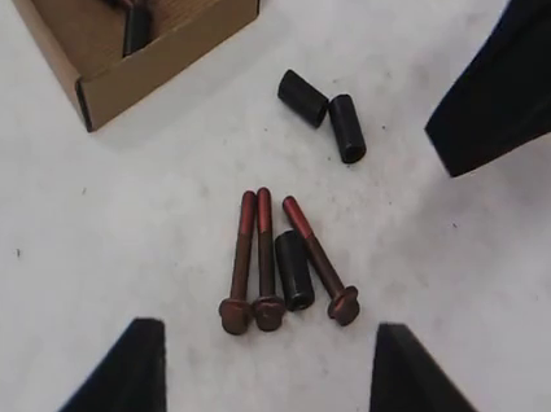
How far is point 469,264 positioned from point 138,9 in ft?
0.866

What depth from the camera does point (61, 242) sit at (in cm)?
36.2

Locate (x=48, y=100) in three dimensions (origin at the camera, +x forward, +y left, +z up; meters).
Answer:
(0.411, 0.147, 0.068)

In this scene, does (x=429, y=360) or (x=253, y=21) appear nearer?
(x=429, y=360)

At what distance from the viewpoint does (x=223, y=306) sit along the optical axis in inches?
13.05

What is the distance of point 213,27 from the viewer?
0.424 metres

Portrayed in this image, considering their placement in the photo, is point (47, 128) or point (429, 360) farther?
point (47, 128)

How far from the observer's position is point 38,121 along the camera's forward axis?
0.403 metres

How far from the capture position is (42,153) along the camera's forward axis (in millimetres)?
392

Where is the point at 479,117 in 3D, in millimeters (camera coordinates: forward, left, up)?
(245, -78, 34)

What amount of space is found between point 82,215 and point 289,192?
0.123 metres

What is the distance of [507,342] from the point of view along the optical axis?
1.133 feet

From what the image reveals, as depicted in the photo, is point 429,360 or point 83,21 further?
point 83,21

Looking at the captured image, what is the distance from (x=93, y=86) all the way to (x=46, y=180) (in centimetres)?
6.4

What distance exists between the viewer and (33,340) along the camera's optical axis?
332mm

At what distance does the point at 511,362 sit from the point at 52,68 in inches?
12.78

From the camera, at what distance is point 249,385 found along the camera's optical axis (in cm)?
32.6
